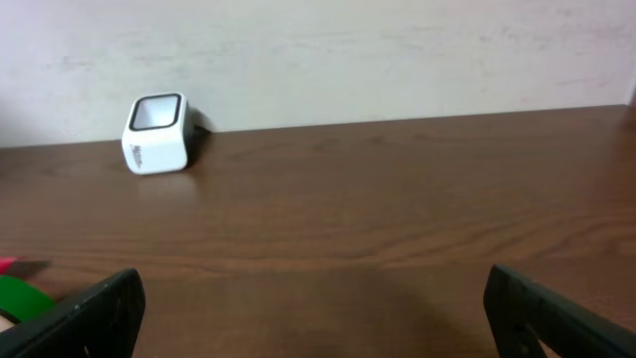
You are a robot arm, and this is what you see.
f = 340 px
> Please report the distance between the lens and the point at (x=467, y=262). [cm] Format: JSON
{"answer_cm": 31.2}
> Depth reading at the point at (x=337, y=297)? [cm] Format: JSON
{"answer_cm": 29.0}
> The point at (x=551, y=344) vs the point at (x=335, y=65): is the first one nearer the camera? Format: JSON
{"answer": true}
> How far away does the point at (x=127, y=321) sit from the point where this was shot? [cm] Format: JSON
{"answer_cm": 8.4}
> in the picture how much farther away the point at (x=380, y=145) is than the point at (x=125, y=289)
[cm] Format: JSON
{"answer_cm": 44.0}
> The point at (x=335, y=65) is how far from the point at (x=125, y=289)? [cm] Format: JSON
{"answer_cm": 51.5}
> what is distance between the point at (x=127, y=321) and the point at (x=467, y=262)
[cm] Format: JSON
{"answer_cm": 29.7}
